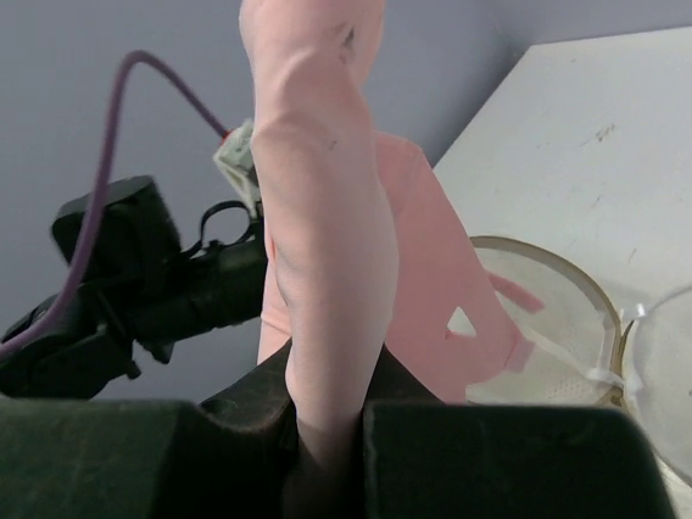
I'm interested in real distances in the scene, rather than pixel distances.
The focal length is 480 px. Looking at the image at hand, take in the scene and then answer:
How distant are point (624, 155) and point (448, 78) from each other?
0.35 m

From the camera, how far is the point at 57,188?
58.7 cm

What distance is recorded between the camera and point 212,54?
2.035 ft

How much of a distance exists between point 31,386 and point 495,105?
702 mm

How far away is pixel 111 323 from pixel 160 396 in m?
0.44

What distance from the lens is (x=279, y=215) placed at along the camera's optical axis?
76mm

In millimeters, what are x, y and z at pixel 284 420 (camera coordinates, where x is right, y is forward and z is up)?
(-9, 68, -23)

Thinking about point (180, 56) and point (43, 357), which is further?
point (180, 56)

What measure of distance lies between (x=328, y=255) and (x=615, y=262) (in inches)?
18.16

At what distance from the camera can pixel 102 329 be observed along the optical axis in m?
0.32

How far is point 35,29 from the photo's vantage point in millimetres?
532

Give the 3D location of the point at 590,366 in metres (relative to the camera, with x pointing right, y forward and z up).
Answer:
(0.190, 0.366, -0.083)

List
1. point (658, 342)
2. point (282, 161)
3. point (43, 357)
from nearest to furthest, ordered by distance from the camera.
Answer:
1. point (282, 161)
2. point (43, 357)
3. point (658, 342)

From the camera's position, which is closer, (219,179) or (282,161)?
(282,161)

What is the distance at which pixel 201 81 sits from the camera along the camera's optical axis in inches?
24.53

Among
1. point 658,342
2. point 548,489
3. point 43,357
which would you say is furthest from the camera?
point 658,342

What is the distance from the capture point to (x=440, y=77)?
0.78m

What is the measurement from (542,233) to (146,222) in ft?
1.37

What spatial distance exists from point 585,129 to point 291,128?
611 millimetres

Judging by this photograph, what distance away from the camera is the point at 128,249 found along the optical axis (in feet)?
1.00

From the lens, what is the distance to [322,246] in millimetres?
74

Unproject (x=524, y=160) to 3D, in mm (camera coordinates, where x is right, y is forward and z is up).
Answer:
(237, 629, 132)

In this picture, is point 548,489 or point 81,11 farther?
point 81,11
